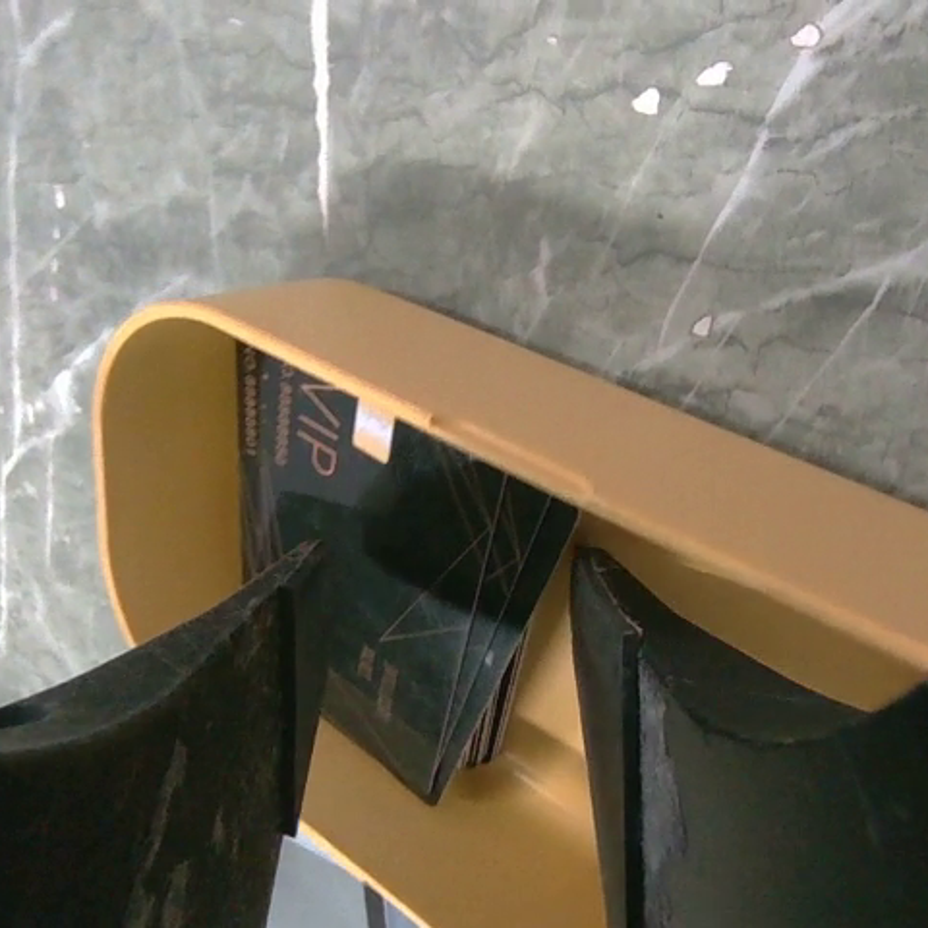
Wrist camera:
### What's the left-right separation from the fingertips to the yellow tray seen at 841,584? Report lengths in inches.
1.9 inches to the right.

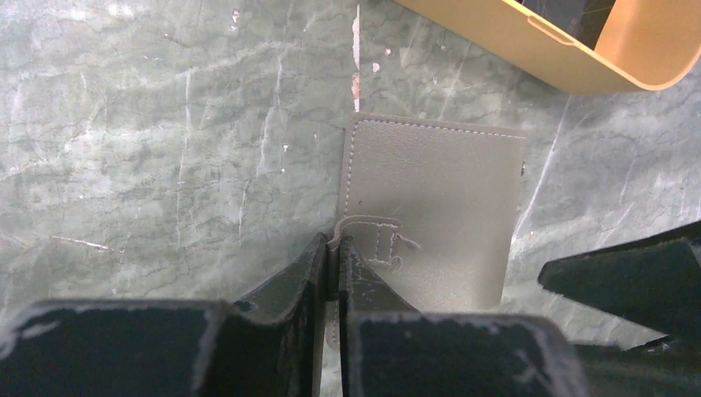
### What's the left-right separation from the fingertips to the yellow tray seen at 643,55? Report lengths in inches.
6.3 inches to the right.

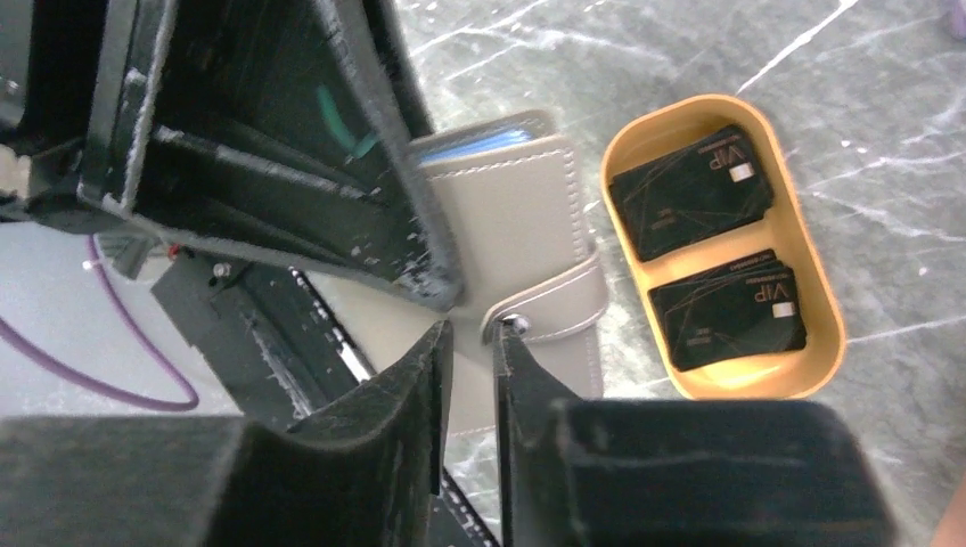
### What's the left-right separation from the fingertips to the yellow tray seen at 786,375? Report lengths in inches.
7.7 inches to the right.

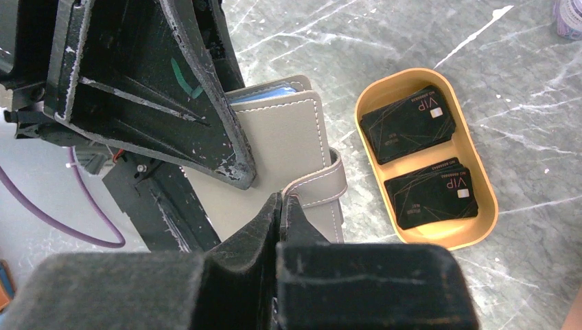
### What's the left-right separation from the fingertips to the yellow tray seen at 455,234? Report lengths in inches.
7.1 inches to the right.

